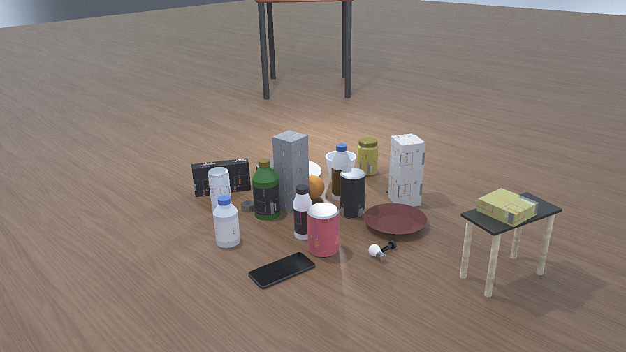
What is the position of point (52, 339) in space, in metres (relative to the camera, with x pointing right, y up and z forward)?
(-0.491, -0.308, 0.960)

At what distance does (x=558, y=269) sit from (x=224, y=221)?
76.2 centimetres

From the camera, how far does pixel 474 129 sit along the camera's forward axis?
77.05 inches

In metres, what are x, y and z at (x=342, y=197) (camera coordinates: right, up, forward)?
(0.078, -0.056, 1.336)

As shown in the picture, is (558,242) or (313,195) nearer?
(558,242)

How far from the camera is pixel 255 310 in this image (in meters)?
1.02

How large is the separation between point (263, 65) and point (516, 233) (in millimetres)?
1493

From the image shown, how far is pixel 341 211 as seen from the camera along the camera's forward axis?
1.36m

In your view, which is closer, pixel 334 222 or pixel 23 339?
pixel 23 339

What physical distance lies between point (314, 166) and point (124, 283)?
70.8 cm

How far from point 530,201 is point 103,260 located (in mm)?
956

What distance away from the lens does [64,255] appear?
1.22m

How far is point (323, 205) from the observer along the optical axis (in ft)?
3.90

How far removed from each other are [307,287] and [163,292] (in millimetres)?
304

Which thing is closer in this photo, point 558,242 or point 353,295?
point 353,295

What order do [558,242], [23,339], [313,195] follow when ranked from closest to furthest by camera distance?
[23,339], [558,242], [313,195]

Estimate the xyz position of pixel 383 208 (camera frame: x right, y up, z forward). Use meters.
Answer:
(0.190, -0.087, 1.369)

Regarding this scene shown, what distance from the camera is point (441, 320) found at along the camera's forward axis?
986 millimetres

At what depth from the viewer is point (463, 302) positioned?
3.389 feet

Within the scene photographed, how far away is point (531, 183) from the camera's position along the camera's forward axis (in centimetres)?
152.4

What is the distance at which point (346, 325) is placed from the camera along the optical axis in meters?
0.98

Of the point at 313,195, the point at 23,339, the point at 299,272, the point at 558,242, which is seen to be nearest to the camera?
the point at 23,339

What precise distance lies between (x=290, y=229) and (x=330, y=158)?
1.109 feet
